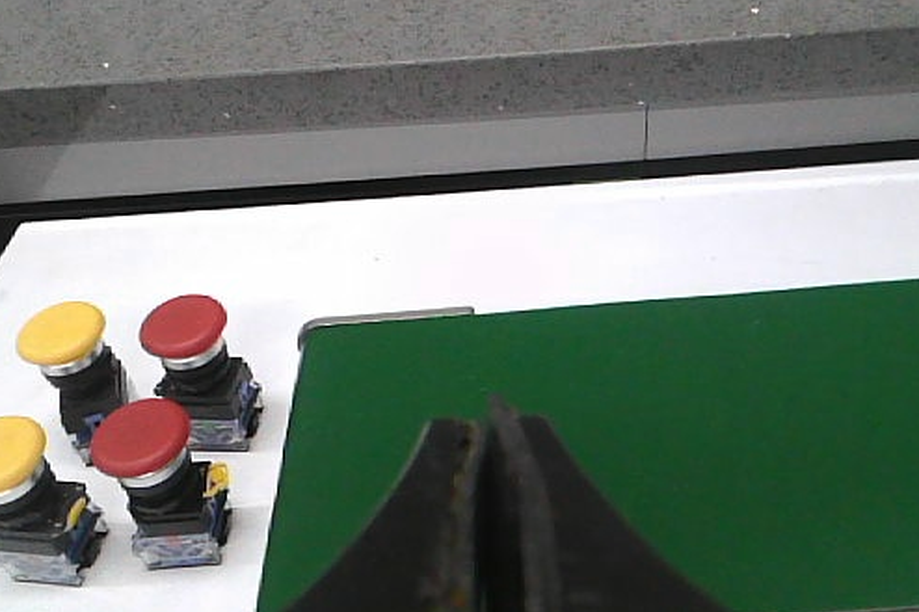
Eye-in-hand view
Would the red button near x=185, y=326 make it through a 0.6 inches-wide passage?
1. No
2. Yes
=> 1
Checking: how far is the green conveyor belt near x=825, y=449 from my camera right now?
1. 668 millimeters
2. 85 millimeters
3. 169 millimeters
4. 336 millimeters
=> 4
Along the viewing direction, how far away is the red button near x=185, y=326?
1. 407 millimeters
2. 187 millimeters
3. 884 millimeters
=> 1
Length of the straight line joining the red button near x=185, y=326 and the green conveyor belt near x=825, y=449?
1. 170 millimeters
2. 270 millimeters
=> 2
